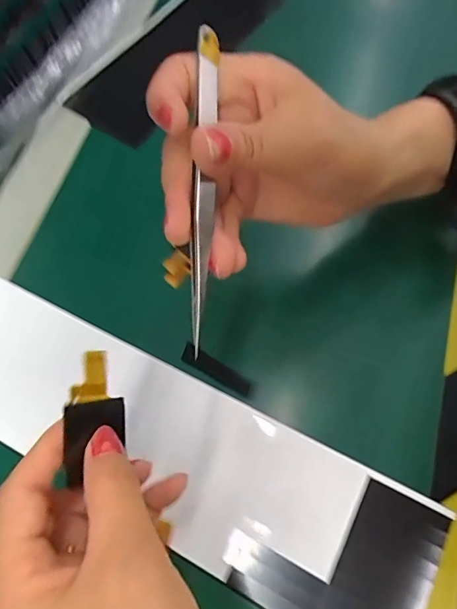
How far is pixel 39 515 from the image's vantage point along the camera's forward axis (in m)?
0.16

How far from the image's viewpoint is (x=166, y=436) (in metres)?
0.27

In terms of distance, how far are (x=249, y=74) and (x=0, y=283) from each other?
219 mm

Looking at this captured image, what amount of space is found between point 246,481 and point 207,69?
0.21 meters

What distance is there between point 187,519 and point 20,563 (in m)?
0.12

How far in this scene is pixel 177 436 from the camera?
0.888 ft

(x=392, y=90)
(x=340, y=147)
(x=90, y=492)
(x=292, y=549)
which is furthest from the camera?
(x=392, y=90)

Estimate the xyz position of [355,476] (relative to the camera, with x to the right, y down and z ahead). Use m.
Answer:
(0.068, 0.093, 0.248)

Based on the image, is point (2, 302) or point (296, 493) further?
point (2, 302)

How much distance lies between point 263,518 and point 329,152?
0.614 feet

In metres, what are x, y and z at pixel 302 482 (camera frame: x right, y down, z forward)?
(0.040, 0.097, 0.253)

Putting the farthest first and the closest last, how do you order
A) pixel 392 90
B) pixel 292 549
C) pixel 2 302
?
1. pixel 392 90
2. pixel 2 302
3. pixel 292 549

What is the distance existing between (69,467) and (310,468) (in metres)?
0.14

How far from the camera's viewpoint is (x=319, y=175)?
200 mm

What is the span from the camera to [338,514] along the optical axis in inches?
9.60

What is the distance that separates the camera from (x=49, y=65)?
363 millimetres

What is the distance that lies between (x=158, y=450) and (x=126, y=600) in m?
0.14

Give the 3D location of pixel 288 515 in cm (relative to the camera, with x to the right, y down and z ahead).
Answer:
(3.2, 11.3, 24.6)

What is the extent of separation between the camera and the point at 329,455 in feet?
0.83

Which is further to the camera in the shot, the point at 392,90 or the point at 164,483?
the point at 392,90

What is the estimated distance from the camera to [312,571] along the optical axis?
23.1cm

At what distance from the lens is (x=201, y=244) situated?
0.18 m
